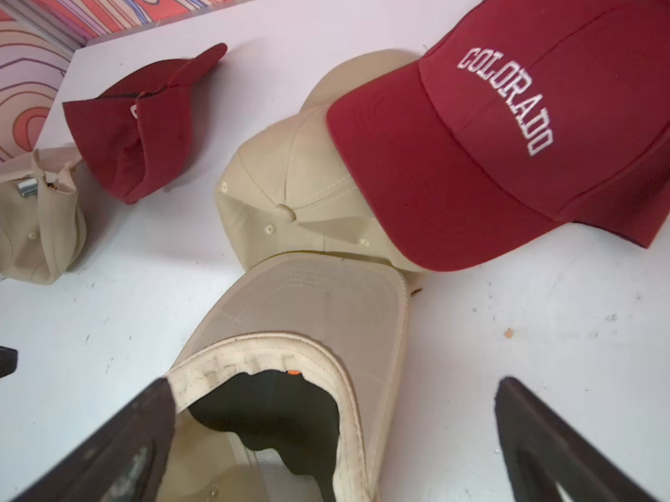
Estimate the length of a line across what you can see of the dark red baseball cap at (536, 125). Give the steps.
Physical size ≈ 17.3 cm
Edge pixels: (466, 15), (602, 228)
Apparent size = sqrt((602 - 466)^2 + (228 - 15)^2) = 253 px
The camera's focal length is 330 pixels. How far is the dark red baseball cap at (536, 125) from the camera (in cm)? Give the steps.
Depth = focal length * physical size / apparent size = 330 * 17.3 / 253 = 22.6 cm
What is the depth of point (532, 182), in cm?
22.7
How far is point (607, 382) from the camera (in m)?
0.216
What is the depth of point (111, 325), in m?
0.405
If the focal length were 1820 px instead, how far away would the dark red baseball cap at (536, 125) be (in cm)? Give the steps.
Depth = focal length * physical size / apparent size = 1820 * 17.3 / 253 = 124.5 cm
